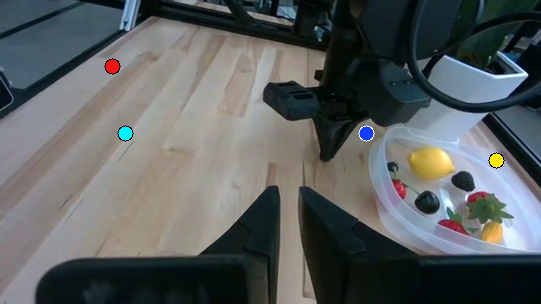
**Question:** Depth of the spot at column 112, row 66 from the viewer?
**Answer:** 44.3 centimeters

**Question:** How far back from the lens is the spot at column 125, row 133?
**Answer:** 33.9 centimeters

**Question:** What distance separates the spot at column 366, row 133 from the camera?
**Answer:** 43.1 centimeters

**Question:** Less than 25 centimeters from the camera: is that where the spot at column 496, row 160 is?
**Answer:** No

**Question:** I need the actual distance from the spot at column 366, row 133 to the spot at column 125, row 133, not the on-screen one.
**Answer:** 34.1 centimeters

